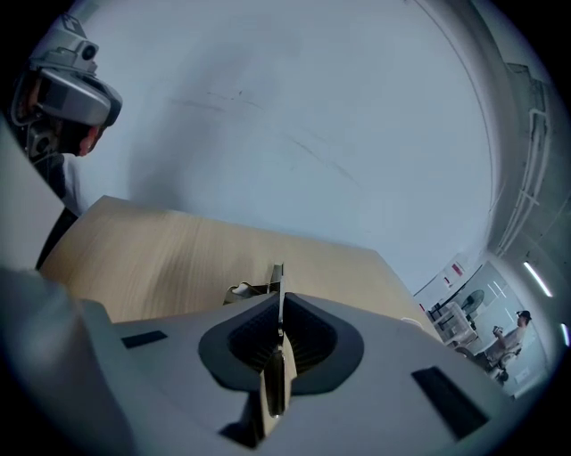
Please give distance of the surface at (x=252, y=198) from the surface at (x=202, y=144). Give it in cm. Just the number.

26.4

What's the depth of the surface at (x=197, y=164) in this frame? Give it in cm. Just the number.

40.7

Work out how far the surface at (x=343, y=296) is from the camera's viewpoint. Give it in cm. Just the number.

26.5

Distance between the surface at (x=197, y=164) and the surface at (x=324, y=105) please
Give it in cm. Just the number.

47.4

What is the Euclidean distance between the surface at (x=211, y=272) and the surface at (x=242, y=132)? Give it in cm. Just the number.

41.8

